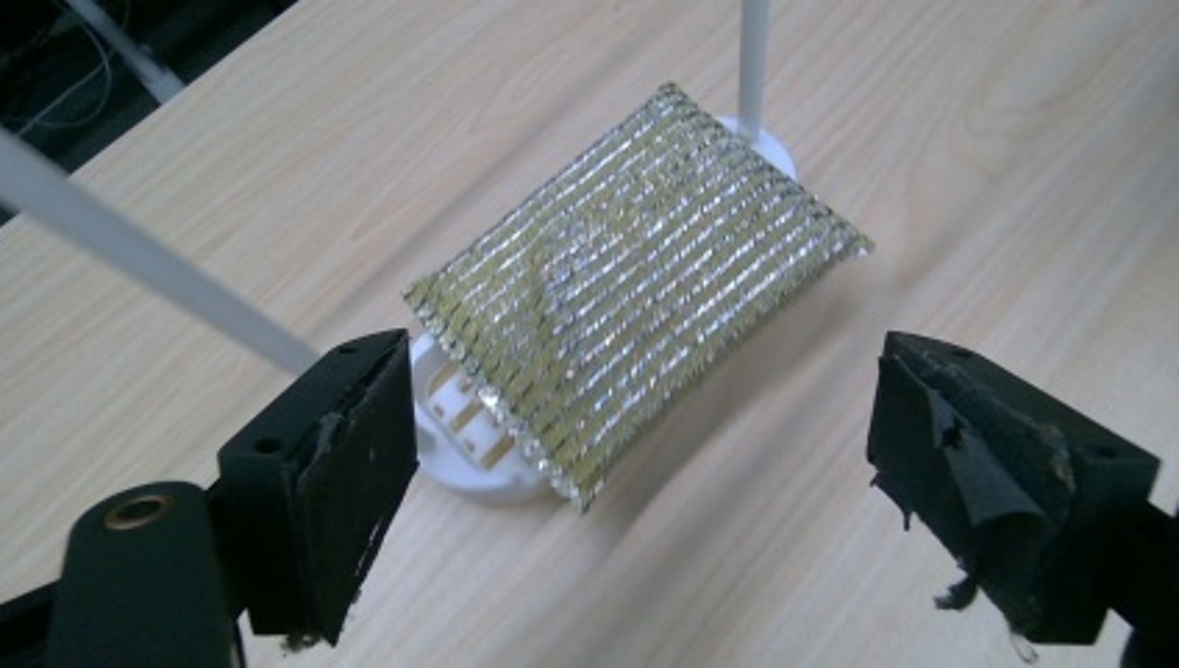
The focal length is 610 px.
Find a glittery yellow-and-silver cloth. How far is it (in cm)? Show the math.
Location: (640, 263)
Opposite edges: (487, 406), (761, 157)
Span in pixels = sqrt((761 - 487)^2 + (406 - 157)^2) = 370 px
Physical span: about 11.9 cm
Depth = focal length * physical span / span in pixels = 610 * 11.9 / 370 = 19.6 cm
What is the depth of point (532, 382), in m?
0.18
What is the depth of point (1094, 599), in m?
0.07
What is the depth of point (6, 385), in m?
0.26
